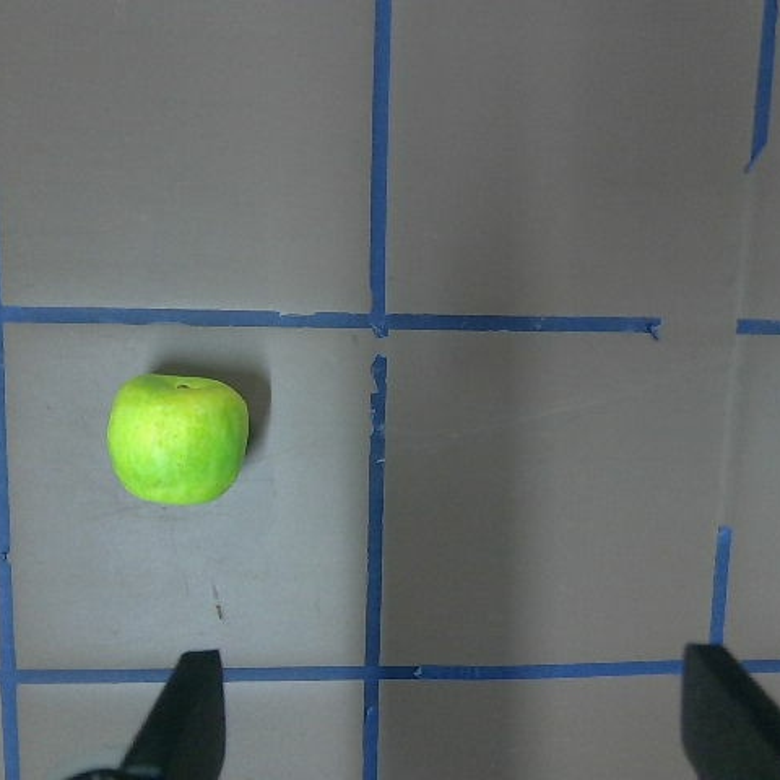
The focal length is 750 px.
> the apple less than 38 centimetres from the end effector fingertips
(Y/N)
Y
